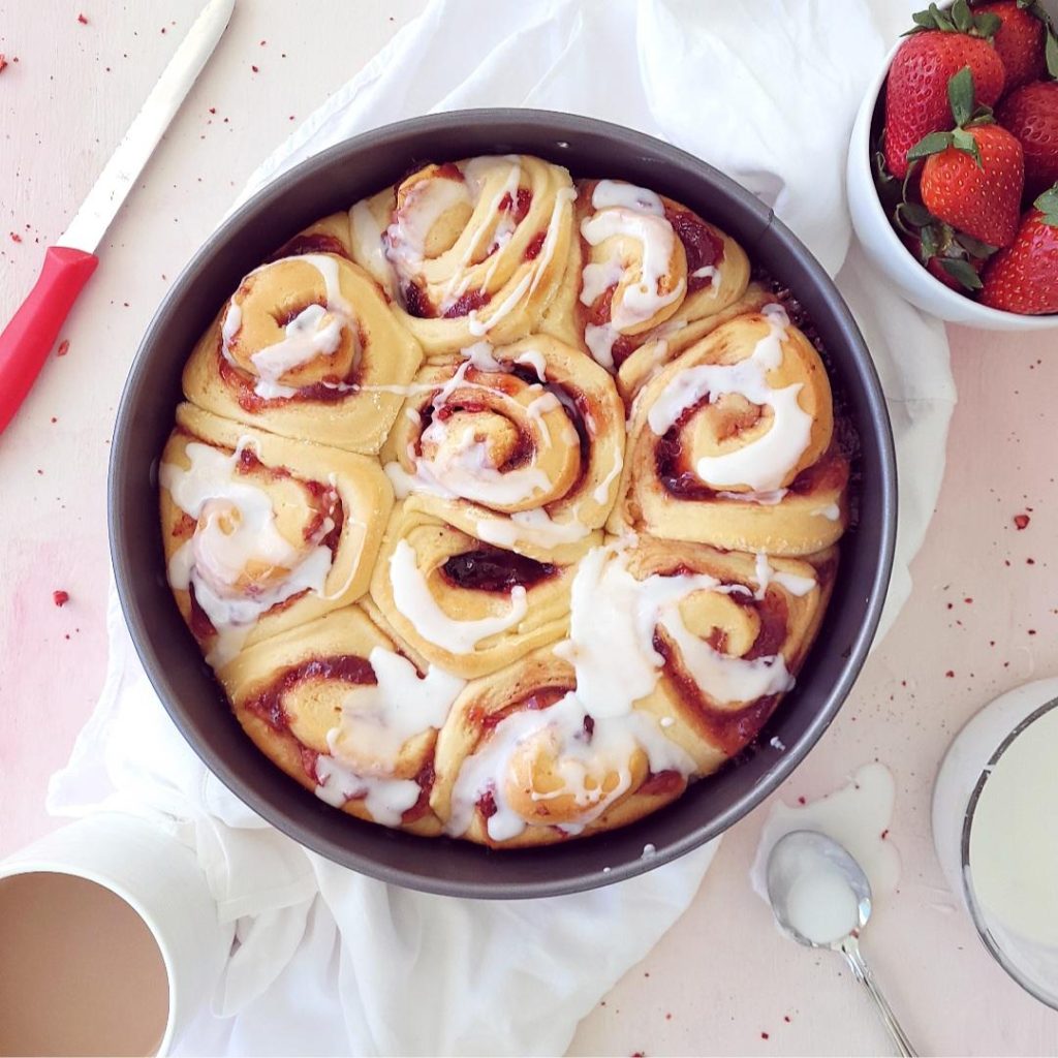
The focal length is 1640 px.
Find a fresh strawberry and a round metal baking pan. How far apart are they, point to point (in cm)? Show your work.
Fresh strawberry: pixel (971, 169), depth ≈ 48.3 cm
Round metal baking pan: pixel (182, 650), depth ≈ 50.6 cm
Difference in the image plane ≈ 27.7 cm
Depth difference = 50.6 − 48.3 = 2.3 cm
Straight-line distance = √(difference in the image plane² + depth difference²) = √(27.7² + 2.3²) = 27.8 cm
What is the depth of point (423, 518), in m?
0.499
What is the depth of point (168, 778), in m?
0.543
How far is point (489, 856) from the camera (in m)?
0.512
